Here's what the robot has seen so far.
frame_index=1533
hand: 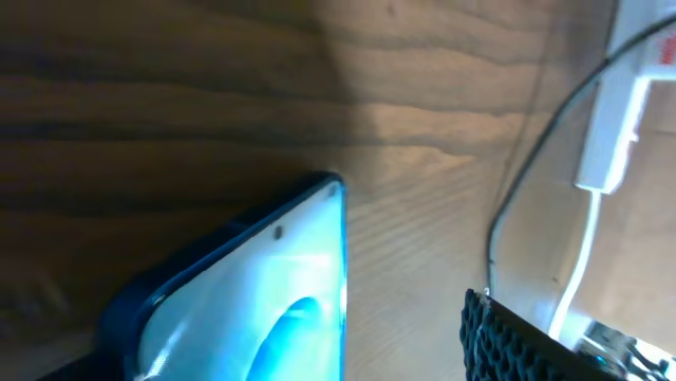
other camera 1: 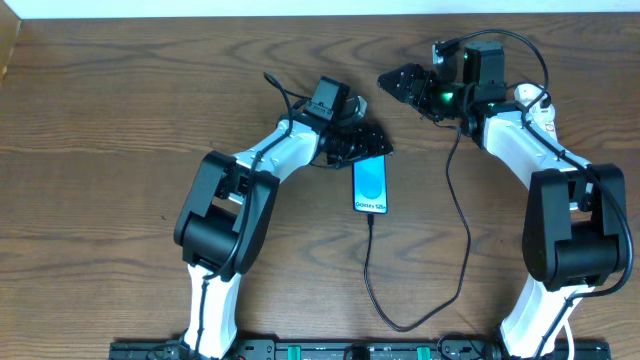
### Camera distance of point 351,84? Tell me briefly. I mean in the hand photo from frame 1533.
10.9 cm from the camera.

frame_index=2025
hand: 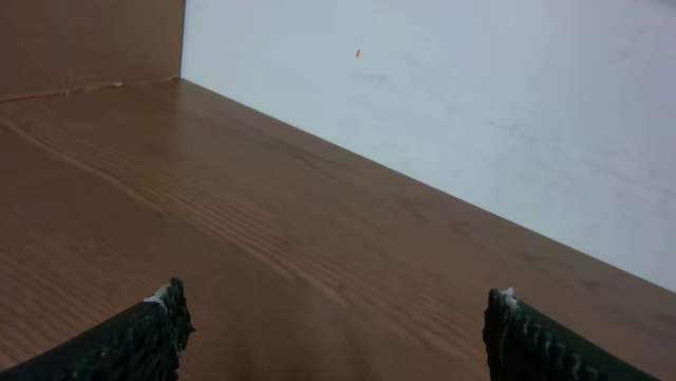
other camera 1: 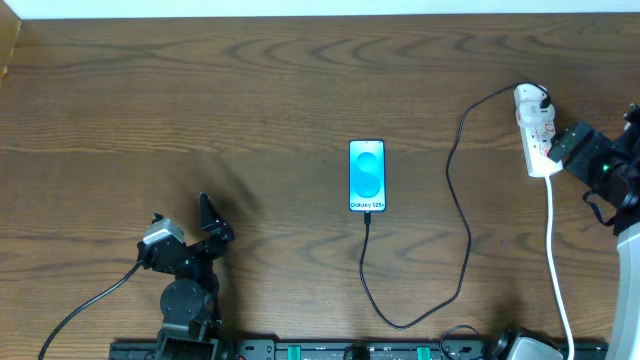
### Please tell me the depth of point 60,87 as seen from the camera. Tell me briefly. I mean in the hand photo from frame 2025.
Around 50.7 cm.

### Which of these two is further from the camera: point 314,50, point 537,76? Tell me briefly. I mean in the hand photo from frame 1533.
That's point 537,76.

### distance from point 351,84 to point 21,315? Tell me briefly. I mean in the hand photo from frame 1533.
9.9 cm or so.

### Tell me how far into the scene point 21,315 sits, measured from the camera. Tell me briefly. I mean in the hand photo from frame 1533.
Maybe 6.8 cm.

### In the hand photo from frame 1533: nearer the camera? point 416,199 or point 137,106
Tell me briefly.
Point 137,106, it seems.

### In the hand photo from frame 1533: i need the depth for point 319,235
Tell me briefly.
Point 319,235 sits about 10.5 cm away.

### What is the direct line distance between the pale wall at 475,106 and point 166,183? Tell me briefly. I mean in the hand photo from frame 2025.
That's roughly 46.2 cm.

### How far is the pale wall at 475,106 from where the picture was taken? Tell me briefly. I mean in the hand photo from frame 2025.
Looks like 54.7 cm.

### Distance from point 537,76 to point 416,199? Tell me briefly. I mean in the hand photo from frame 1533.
Just about 12.3 cm.

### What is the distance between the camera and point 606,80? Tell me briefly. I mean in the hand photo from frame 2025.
The camera is 47.9 cm from point 606,80.

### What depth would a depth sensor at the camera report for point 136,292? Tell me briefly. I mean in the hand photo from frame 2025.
Roughly 27.3 cm.

